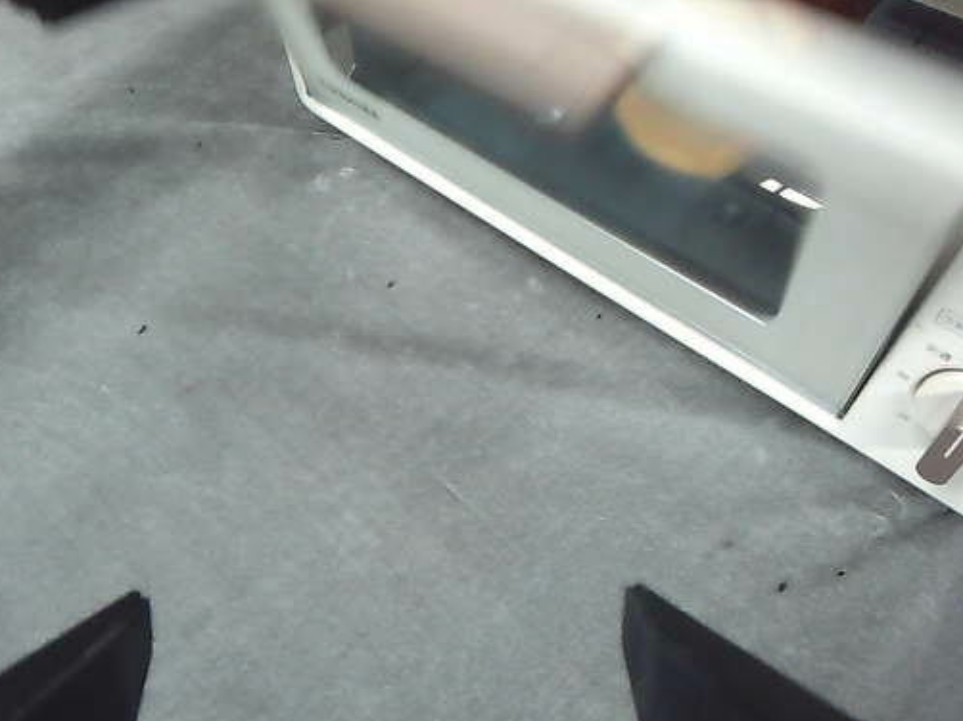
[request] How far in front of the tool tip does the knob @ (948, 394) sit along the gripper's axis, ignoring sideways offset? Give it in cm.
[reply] To be level with the knob @ (948, 394), the gripper must still advance 14.4 cm.
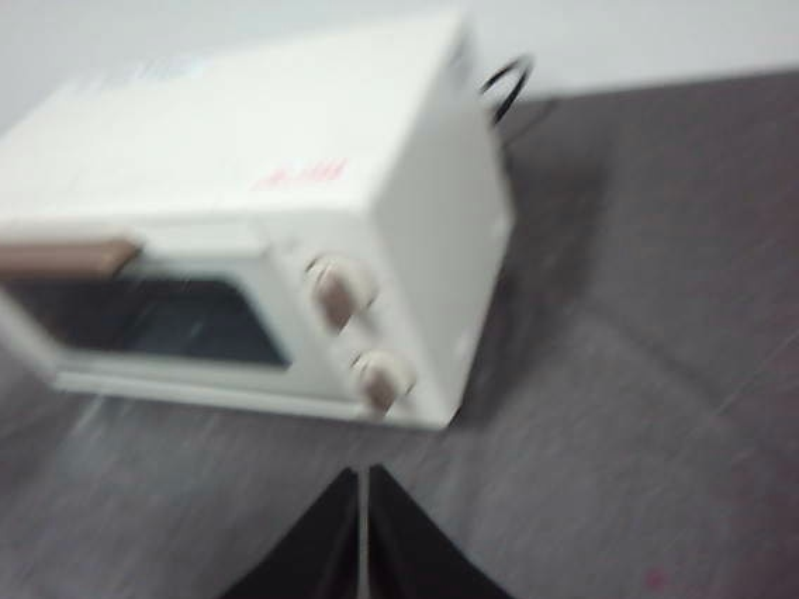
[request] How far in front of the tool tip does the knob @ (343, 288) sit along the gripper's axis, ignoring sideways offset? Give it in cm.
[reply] To be level with the knob @ (343, 288), the gripper must still advance 19.3 cm.
